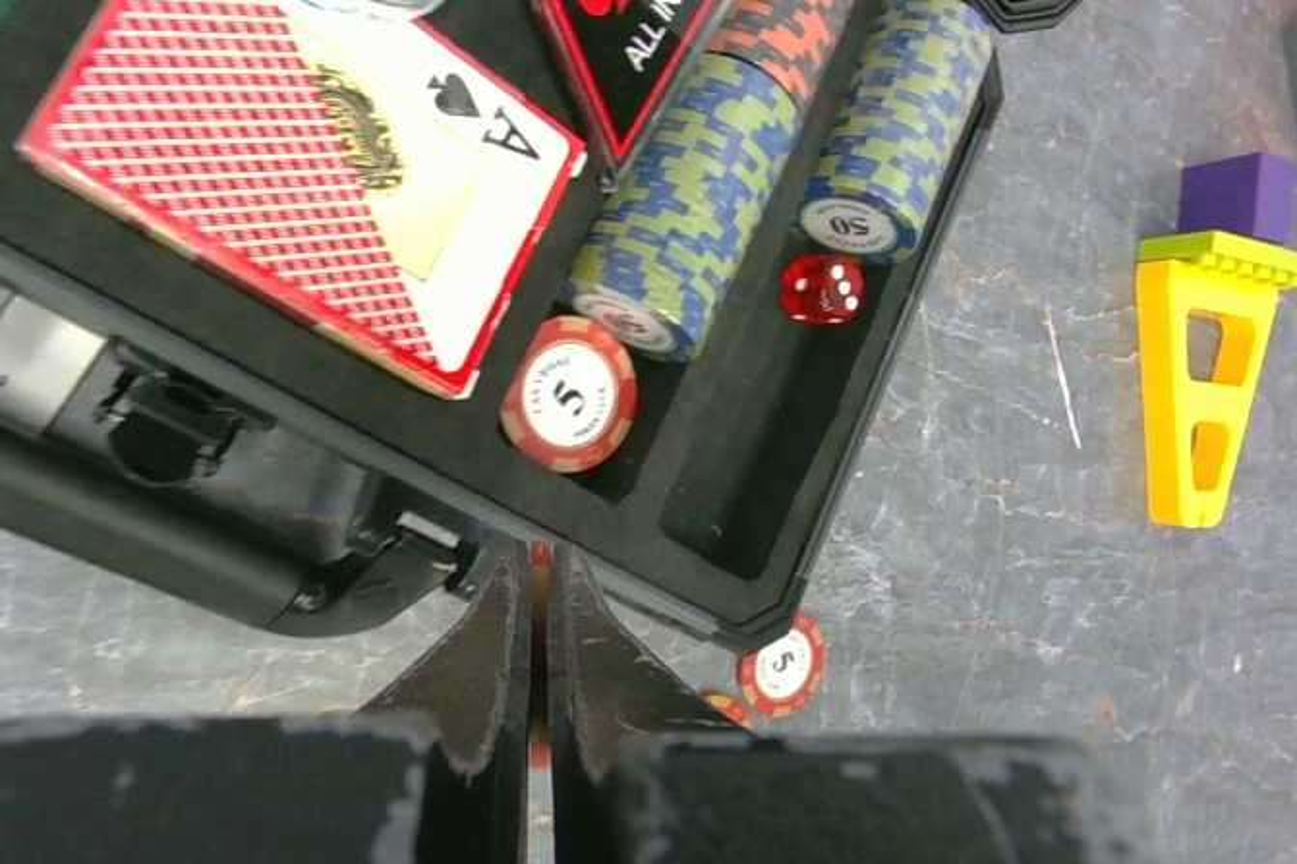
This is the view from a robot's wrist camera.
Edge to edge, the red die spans 2.5cm.
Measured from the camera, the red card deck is 16.1cm away.
